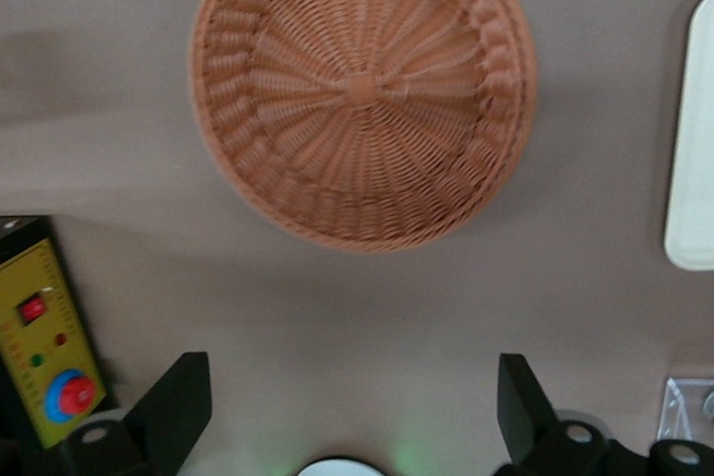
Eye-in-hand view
the basket seen at 362,83 offset from fingertips along pointing direction: 12.1 in
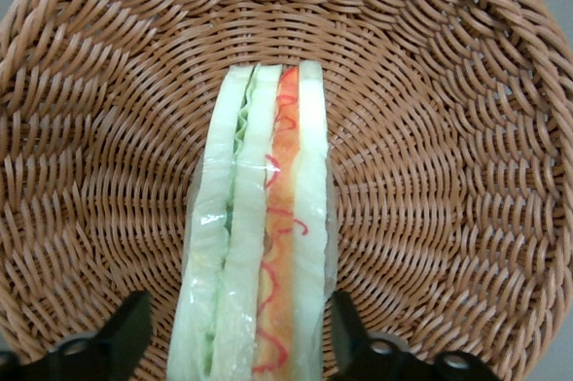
the basket seen at 75,139 offset from fingertips along pointing direction: 2.1 in
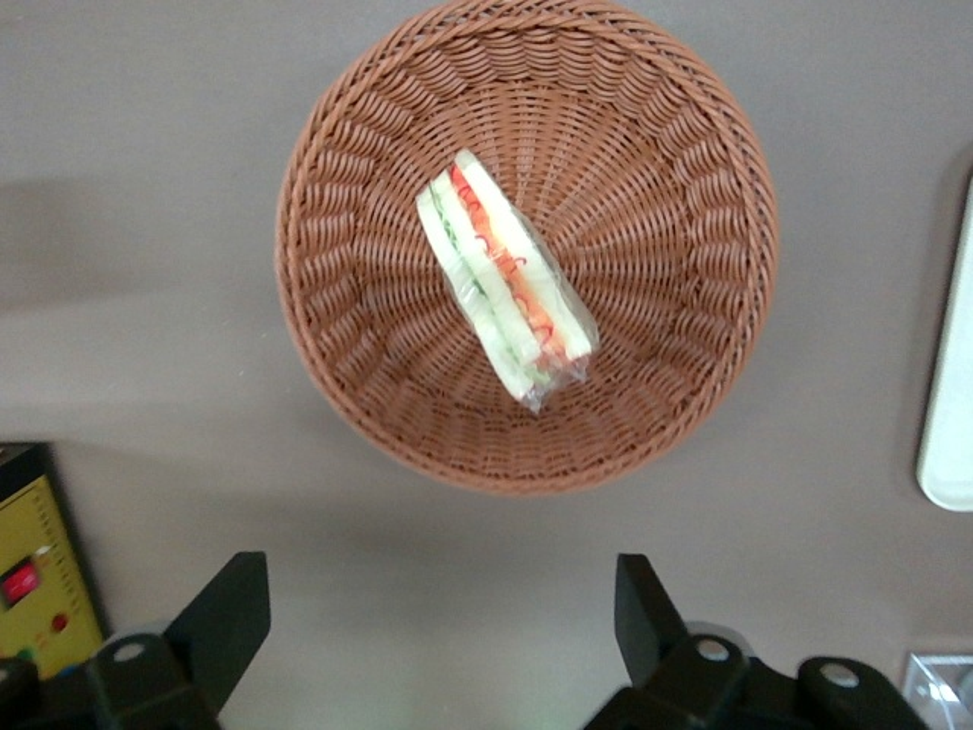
the sandwich seen at 507,279 offset from fingertips along pointing direction: 6.2 in
